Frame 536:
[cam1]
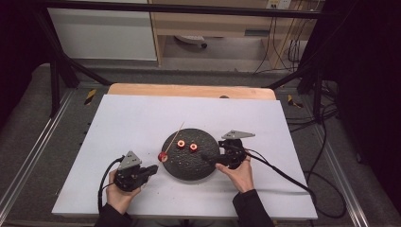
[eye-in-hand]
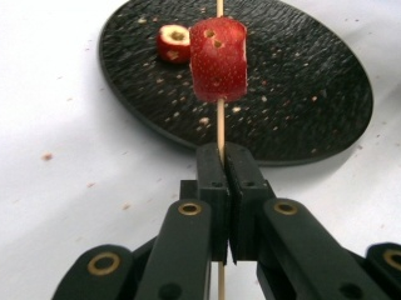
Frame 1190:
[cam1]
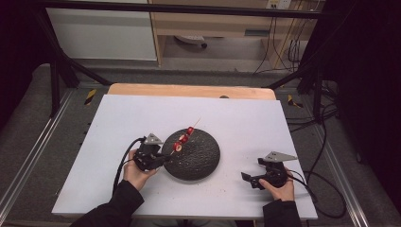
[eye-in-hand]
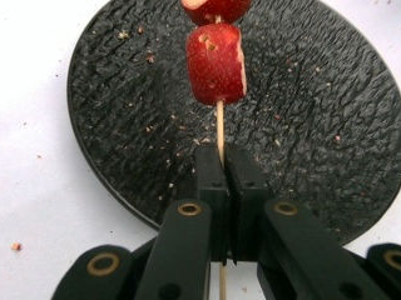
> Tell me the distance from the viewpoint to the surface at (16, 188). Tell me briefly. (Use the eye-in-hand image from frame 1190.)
Looks like 13.9 cm.
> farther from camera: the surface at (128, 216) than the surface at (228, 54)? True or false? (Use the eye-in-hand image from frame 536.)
true
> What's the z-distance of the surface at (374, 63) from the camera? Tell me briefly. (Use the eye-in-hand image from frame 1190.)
19.5 cm, roughly.
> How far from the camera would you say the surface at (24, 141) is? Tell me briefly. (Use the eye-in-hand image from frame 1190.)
Roughly 15.0 cm.
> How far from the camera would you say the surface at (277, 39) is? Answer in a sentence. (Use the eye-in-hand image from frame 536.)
It's roughly 25.1 cm from the lens.
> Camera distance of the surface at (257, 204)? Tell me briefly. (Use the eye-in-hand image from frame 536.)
Roughly 7.0 cm from the viewpoint.
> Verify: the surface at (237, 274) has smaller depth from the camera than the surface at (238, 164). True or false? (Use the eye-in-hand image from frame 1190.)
false
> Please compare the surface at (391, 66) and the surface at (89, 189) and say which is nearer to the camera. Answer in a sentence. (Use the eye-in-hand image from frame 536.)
The surface at (89, 189) is closest.
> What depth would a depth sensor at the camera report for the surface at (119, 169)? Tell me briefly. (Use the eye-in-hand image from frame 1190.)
Close to 13.2 cm.
